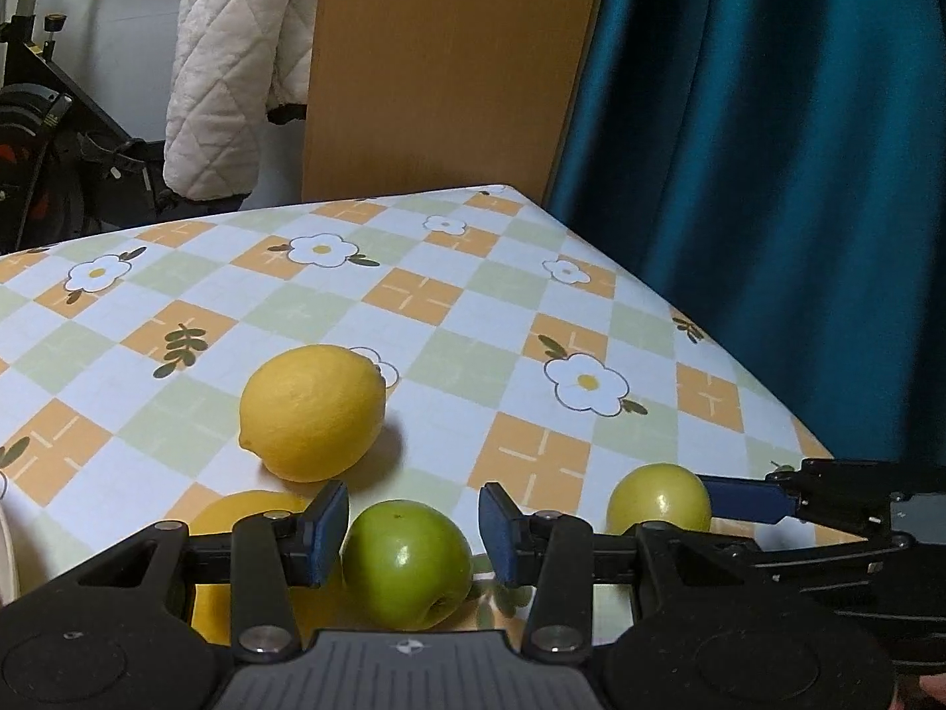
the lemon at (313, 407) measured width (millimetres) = 60
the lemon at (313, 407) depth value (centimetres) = 18.9
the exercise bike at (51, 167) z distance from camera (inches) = 33.1
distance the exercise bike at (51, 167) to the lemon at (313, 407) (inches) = 44.7
